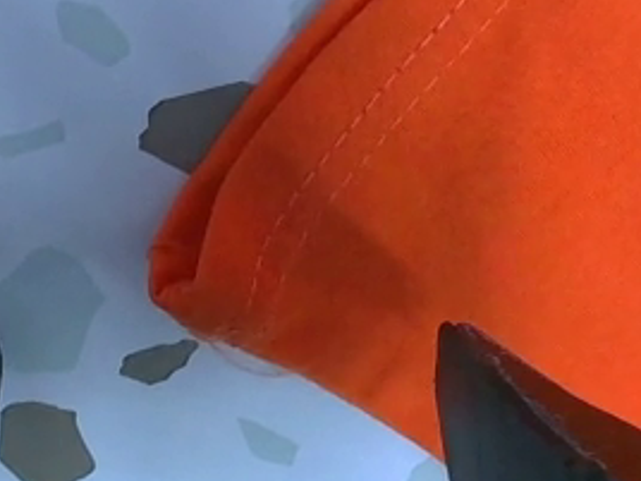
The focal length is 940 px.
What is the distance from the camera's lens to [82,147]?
13.7cm

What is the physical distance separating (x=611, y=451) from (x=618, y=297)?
82 millimetres

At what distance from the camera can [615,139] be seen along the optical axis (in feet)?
0.511

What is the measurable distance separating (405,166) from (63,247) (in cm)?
5.5

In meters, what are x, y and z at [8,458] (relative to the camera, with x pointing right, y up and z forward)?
(-0.054, -0.038, 0.161)

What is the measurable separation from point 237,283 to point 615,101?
0.221 ft

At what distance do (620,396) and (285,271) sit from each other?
0.246ft

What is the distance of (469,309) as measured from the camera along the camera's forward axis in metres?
0.166

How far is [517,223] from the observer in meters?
0.160

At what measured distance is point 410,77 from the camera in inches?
5.58

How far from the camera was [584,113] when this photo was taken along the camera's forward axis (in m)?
0.152

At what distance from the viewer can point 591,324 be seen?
17.4cm

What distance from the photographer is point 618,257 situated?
167mm

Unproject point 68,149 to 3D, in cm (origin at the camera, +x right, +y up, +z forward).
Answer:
(-3.8, 1.4, 13.7)

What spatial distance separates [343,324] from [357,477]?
0.038 meters

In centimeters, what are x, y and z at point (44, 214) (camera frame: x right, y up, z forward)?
(-4.2, 0.4, 14.1)

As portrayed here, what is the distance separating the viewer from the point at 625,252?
6.59 inches
